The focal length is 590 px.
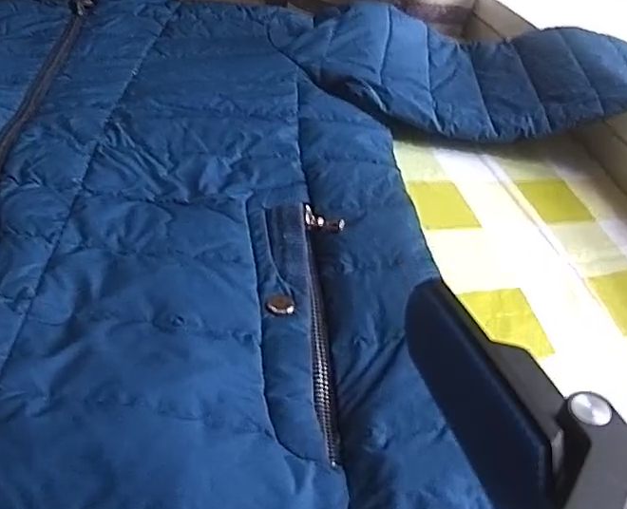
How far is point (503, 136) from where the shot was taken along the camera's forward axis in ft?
1.628

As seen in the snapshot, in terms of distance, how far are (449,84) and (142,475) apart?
456 mm

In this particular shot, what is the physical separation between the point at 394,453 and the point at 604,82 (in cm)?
40.9

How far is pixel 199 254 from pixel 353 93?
22.9 centimetres

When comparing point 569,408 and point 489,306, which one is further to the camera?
point 489,306

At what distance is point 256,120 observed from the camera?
1.385 feet

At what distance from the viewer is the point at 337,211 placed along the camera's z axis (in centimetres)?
36.5

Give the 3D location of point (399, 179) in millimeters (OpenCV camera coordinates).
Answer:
(60, -49, 404)

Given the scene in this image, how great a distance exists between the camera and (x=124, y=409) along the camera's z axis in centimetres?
22.1

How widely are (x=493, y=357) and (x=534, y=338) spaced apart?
27.5 centimetres

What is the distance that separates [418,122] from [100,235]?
0.288 metres

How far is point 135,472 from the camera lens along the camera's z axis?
200 millimetres

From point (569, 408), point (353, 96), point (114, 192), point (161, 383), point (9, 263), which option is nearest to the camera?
point (569, 408)

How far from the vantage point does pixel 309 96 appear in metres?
0.462

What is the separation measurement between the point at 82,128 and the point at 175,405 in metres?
0.237

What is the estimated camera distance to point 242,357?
26.3 centimetres

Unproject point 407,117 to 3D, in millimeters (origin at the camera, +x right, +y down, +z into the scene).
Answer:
(80, -110, 480)

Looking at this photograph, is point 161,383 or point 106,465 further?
point 161,383

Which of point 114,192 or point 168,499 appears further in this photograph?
point 114,192

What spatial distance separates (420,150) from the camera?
0.487 meters

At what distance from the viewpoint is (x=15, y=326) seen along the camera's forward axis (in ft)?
0.795

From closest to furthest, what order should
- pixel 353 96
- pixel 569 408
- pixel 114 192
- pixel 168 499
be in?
pixel 569 408, pixel 168 499, pixel 114 192, pixel 353 96

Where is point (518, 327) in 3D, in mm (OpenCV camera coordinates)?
(127, 49, 349)
